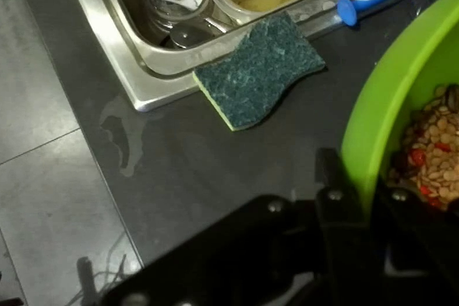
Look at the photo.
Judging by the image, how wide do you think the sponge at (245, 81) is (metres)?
about 0.061 metres
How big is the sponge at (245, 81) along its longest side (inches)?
about 4.2 inches
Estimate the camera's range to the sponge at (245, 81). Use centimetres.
about 38.3 centimetres
